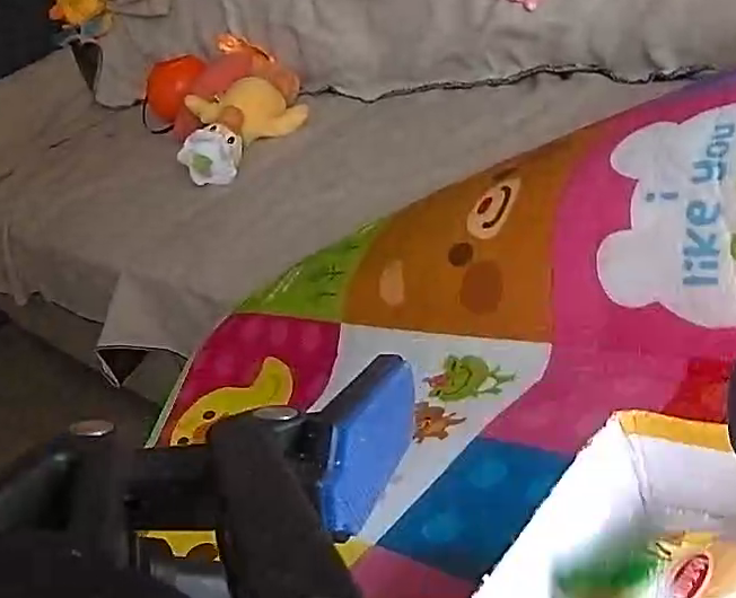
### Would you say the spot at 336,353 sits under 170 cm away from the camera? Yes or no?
Yes

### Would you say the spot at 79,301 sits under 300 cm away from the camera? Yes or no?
Yes

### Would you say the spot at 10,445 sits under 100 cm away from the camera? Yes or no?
No

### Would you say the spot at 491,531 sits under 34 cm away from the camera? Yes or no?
No

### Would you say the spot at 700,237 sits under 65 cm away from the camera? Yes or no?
Yes

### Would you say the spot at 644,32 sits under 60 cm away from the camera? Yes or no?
No

